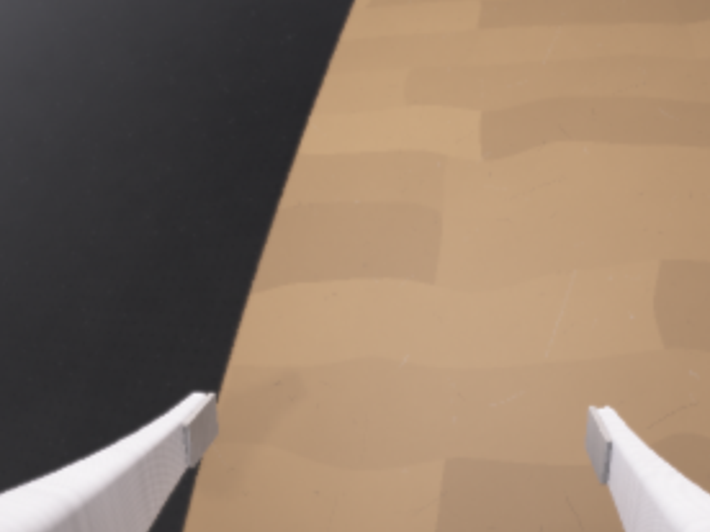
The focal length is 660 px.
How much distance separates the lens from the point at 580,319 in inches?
12.20

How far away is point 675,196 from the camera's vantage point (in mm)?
339

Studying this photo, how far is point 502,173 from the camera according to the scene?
38.3 cm

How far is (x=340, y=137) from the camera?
44.0cm

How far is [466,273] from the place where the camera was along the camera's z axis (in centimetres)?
34.5

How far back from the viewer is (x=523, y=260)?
34.1 centimetres

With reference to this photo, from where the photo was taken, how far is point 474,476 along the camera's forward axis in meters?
0.277
